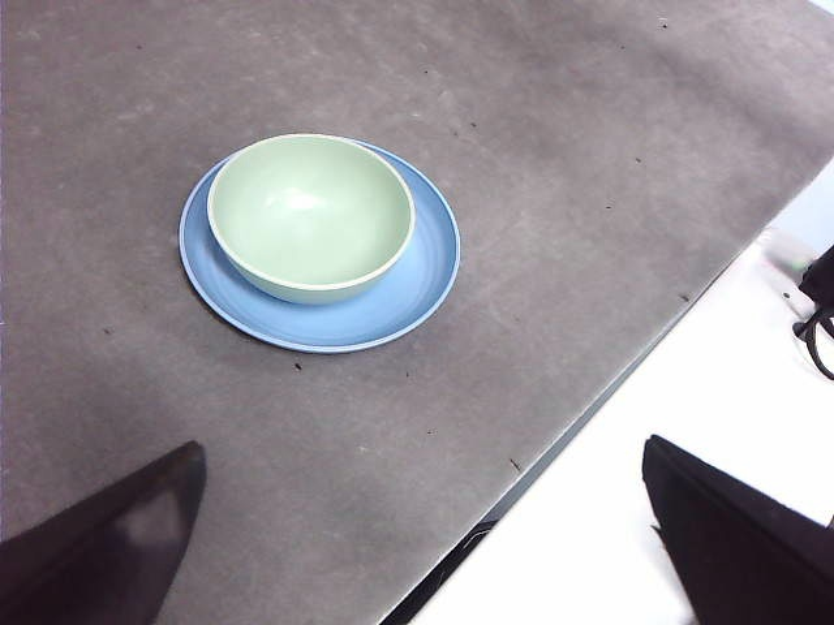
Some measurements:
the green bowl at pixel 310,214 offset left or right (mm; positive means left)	92
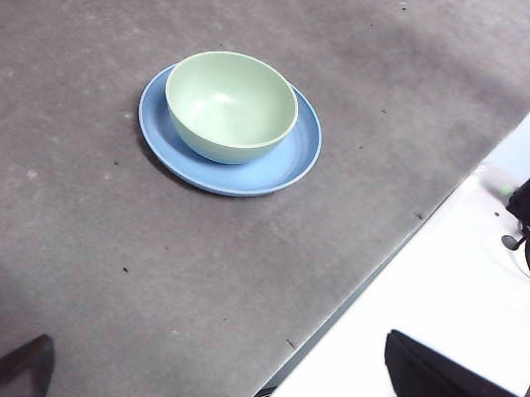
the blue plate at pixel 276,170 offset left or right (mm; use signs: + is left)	-58
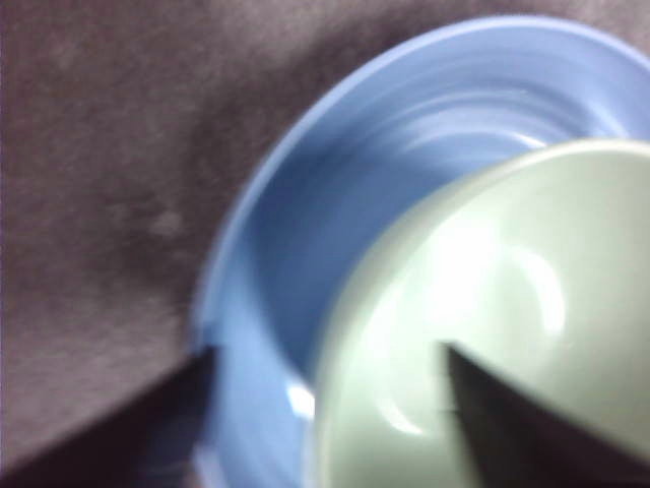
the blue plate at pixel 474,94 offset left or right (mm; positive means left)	-46
